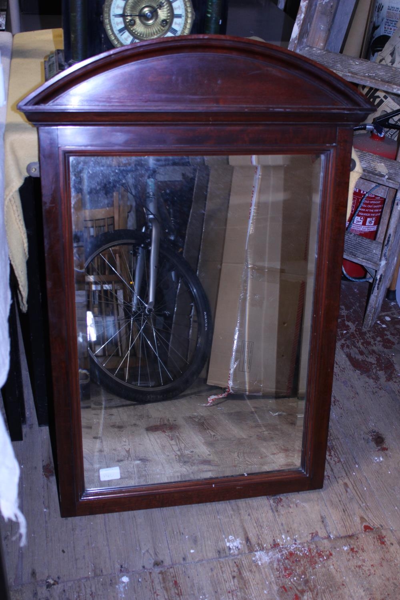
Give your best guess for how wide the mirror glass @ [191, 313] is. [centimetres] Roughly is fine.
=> 42 centimetres
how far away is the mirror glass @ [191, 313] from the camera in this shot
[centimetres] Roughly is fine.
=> 160 centimetres
